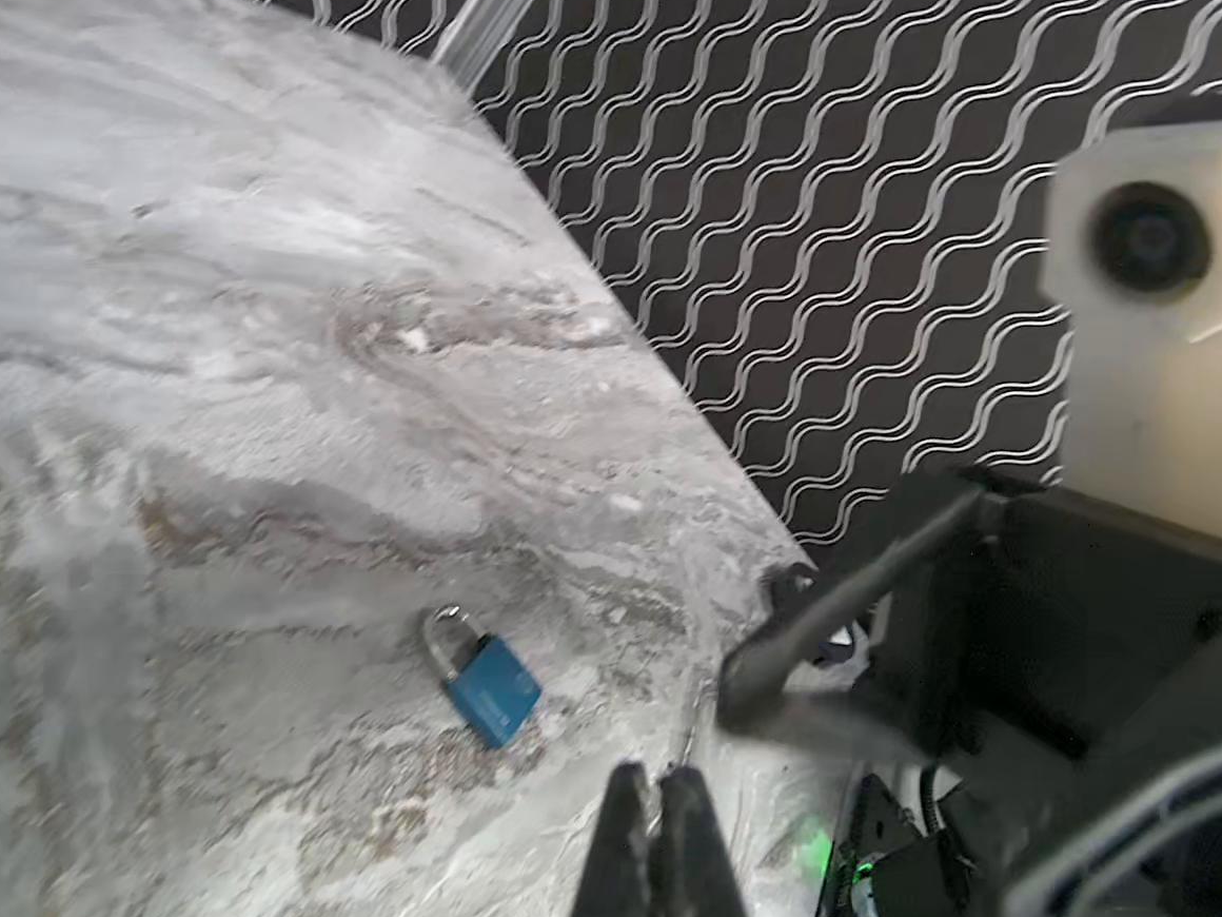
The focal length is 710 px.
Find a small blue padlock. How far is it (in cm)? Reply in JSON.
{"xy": [490, 687], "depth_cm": 31.8}
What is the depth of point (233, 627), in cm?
26.8
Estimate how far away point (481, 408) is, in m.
0.454
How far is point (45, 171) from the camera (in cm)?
32.4
